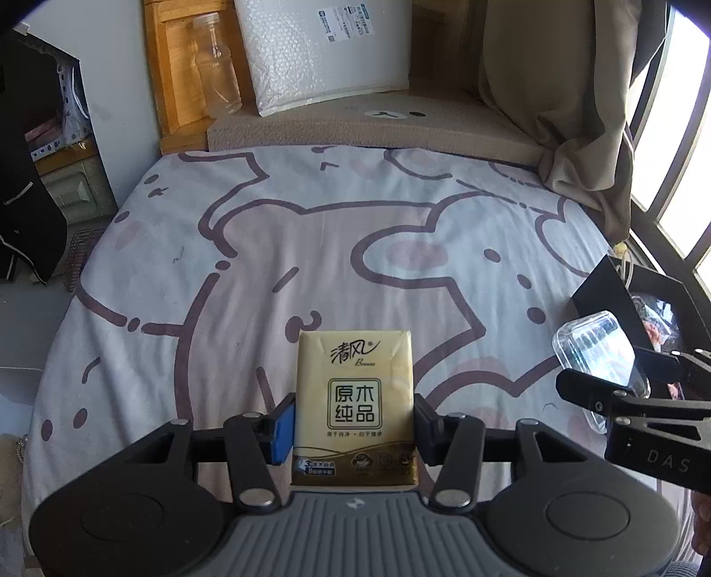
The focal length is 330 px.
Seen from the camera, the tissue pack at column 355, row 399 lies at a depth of 13.3 centimetres.
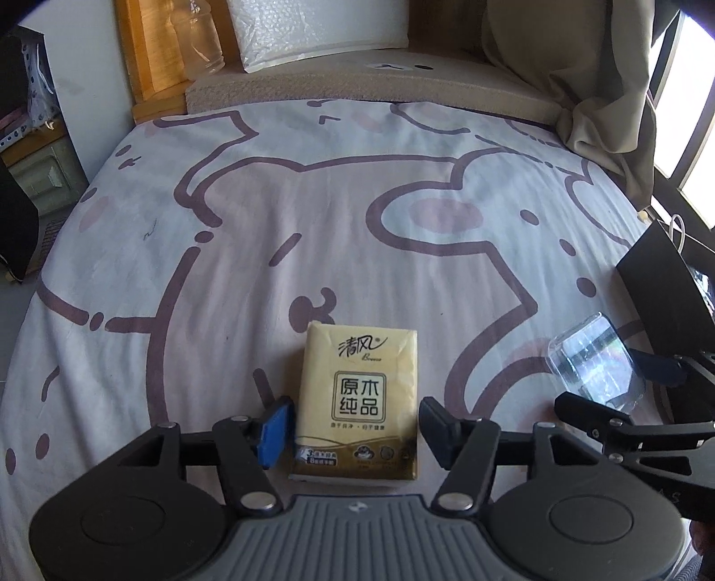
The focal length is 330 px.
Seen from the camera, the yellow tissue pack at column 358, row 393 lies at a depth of 13.5 centimetres.
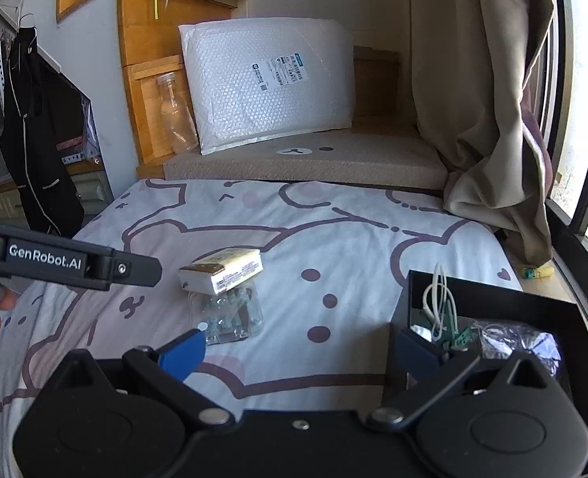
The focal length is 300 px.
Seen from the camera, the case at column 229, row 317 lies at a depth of 27.3 centimetres.
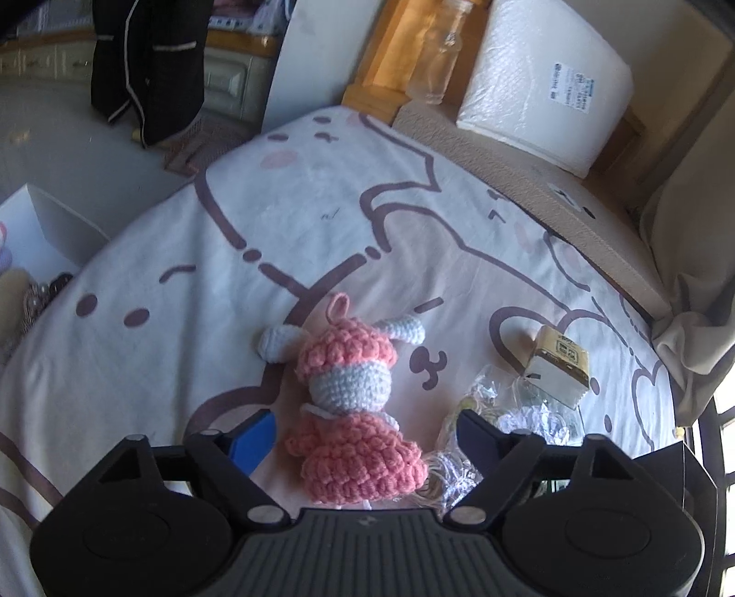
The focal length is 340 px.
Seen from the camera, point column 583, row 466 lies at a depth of 7.0 centimetres.
